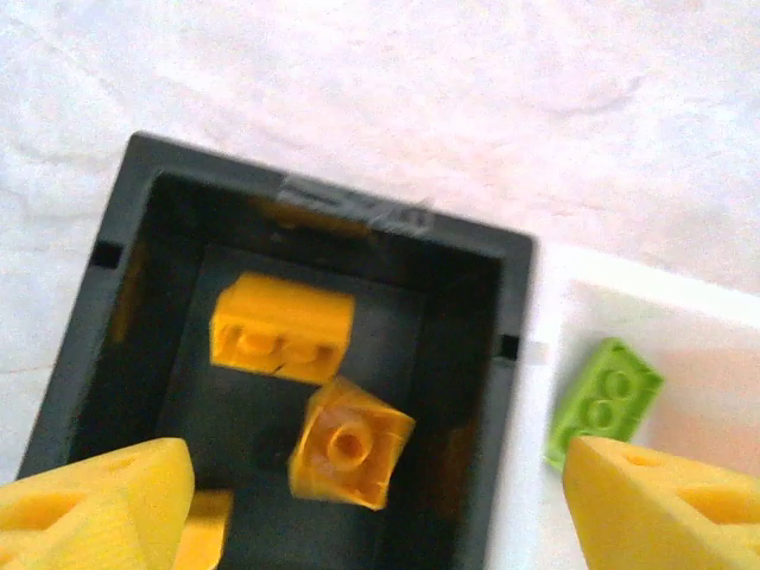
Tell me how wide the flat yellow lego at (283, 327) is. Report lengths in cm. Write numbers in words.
Five centimetres.
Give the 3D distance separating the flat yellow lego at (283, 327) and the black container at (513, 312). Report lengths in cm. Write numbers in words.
Eight centimetres.
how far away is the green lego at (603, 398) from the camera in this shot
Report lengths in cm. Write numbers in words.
Twenty-one centimetres.
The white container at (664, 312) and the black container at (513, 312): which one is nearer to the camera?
The black container.
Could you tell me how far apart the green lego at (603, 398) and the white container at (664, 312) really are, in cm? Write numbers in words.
Six centimetres.
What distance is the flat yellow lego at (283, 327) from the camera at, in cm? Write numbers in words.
Seventeen centimetres.
